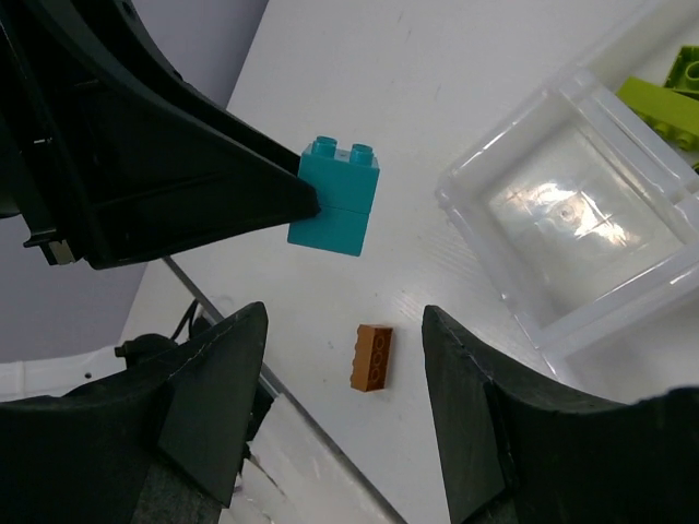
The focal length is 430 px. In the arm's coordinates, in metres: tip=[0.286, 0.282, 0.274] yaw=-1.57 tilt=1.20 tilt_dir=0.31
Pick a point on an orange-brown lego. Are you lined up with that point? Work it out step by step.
Orange-brown lego: pixel (372, 357)
Spot straight below the gripper: (521, 332)
Gap right in the picture ~ -0.163 m
Gap up in the picture ~ -0.016 m
Picture right, in the arm's axes = (cos(yaw), sin(yaw)) = (cos(-1.57), sin(-1.57)) = (0.001, -1.000)
Picture up, in the arm's axes = (-sin(yaw), cos(yaw)) = (1.000, 0.001)
Move = gap right * picture right + gap up * picture up = -0.163 * (0.001, -1.000) + (-0.016) * (1.000, 0.001) = (-0.016, 0.163) m
New position = tip + move = (0.286, 0.282) + (-0.016, 0.163) = (0.270, 0.445) m
Distance to move = sqrt((-0.016)**2 + 0.163**2) = 0.164 m
Lined up (within 0.02 m)? 0.164 >= 0.02, so no
